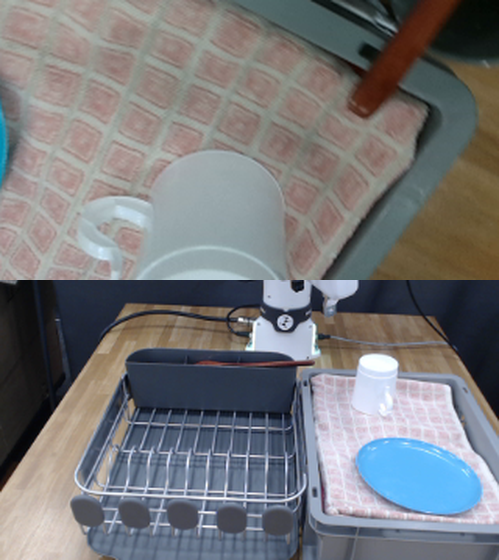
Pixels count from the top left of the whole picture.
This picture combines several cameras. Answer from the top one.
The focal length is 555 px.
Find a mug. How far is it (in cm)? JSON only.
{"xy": [210, 222], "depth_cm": 23.3}
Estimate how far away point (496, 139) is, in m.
0.393
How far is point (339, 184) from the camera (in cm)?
28.3
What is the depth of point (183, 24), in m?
0.249
